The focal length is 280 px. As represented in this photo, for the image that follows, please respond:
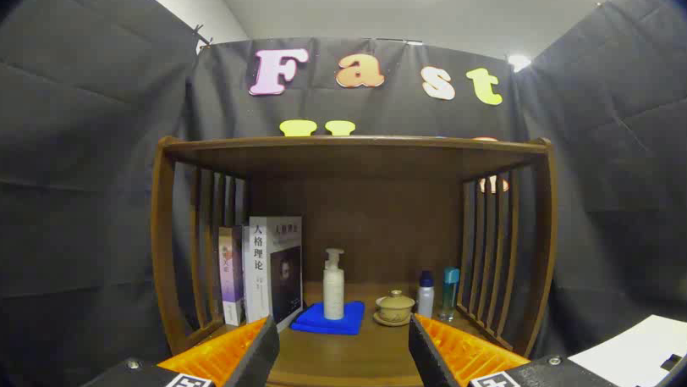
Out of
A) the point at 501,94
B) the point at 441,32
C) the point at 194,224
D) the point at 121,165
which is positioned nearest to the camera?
the point at 194,224

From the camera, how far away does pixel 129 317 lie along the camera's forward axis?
0.646 meters

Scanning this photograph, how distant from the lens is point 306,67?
3.986ft

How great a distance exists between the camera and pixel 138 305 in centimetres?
69.3

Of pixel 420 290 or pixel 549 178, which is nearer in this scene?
pixel 549 178

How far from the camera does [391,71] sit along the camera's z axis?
1.244 meters

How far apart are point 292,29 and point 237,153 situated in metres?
2.416

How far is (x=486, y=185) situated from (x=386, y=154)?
27.2 cm

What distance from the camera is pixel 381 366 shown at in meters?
0.354

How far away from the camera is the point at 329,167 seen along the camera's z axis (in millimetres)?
486

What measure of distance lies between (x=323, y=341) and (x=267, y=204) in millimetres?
384

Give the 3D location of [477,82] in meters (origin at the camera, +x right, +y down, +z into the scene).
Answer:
(0.720, -0.690, 1.258)

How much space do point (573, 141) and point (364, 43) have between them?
1.181m

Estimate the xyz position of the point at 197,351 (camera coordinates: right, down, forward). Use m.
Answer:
(-0.063, 0.077, 0.087)

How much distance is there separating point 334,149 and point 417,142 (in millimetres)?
103

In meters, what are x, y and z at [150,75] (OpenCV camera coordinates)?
(-0.806, -0.576, 0.849)

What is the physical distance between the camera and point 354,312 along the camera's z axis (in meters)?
0.558

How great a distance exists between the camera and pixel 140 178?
32.21 inches

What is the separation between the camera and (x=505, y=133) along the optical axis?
1219 millimetres

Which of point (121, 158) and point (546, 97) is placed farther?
point (546, 97)

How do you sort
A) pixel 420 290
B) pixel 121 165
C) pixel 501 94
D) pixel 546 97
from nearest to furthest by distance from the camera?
pixel 420 290
pixel 121 165
pixel 546 97
pixel 501 94

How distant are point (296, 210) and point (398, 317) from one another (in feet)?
1.187
